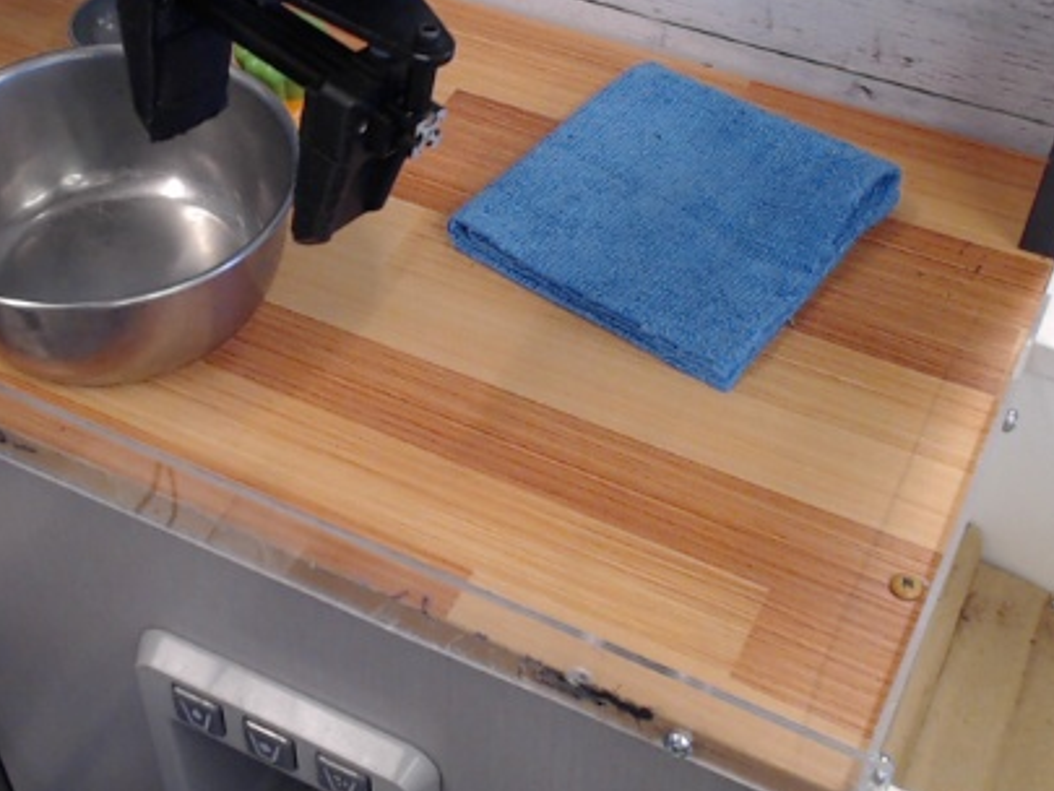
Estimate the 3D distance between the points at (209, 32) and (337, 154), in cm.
6.8
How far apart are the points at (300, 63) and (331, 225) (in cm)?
3.8
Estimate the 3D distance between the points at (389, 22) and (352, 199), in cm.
5.6
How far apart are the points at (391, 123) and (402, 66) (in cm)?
1.3
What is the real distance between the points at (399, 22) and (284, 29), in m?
0.036
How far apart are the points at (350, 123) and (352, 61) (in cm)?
1.4
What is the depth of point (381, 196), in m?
0.389
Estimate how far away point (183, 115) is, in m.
0.413
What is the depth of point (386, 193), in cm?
38.8
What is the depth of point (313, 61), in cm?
36.1
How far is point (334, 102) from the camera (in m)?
0.348
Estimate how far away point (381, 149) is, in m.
0.364
